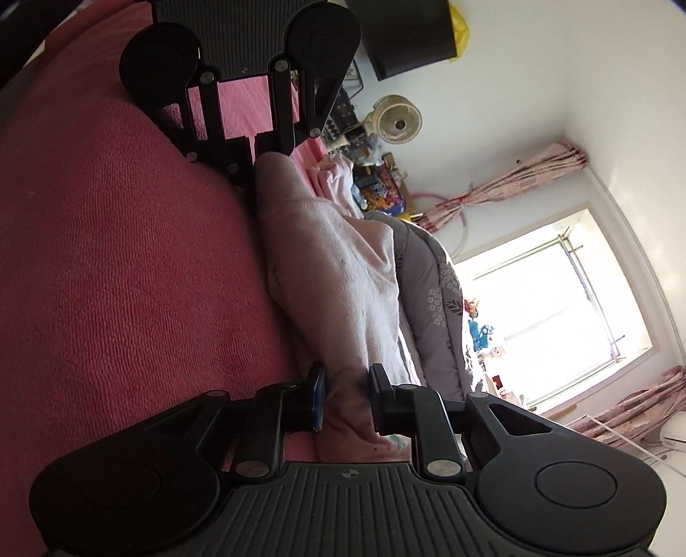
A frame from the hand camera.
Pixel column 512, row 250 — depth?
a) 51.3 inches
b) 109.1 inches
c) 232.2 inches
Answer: b
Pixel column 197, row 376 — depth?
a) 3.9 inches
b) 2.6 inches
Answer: a
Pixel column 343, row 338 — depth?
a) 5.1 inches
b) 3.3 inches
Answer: a
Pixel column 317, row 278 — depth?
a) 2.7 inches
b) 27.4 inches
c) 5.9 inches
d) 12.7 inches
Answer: c
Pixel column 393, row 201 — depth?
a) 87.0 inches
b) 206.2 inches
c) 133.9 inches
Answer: a
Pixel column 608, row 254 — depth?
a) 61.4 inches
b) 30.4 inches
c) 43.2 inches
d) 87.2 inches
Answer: d
